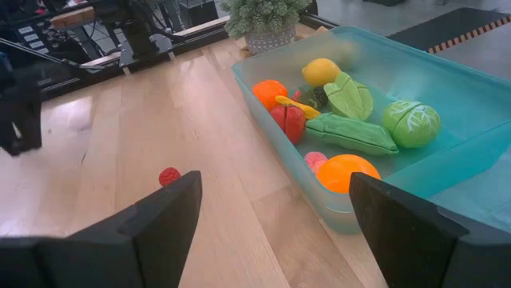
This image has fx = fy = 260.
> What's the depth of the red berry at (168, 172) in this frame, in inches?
11 in.
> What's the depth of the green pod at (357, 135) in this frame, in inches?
10 in.
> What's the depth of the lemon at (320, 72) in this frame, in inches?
14 in.
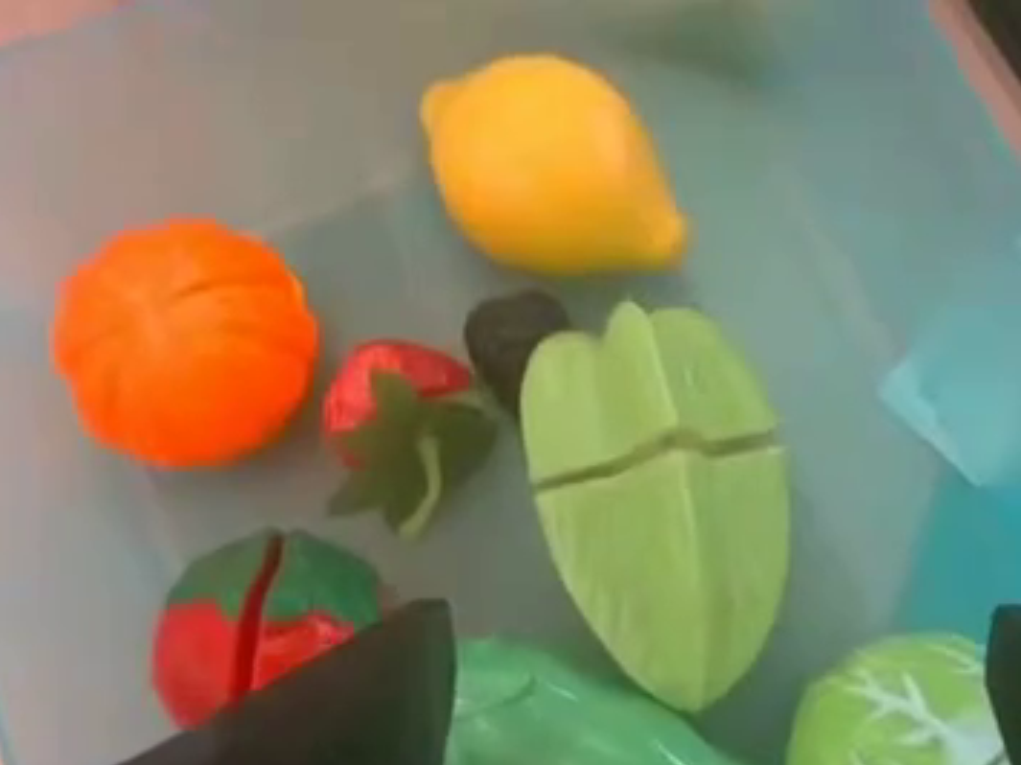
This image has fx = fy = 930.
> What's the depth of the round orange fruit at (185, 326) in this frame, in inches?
7 in.
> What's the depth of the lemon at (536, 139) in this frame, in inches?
7 in.
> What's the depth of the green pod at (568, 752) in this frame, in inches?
7 in.
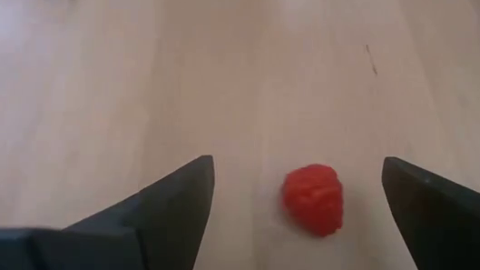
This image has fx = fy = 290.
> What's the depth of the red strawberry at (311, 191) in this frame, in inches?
4 in.
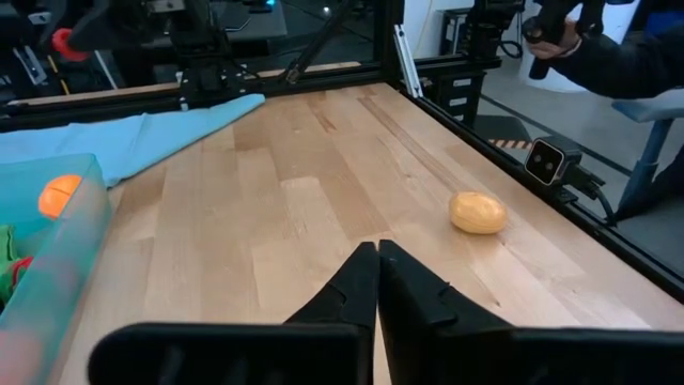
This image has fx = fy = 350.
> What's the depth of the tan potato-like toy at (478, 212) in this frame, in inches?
13 in.
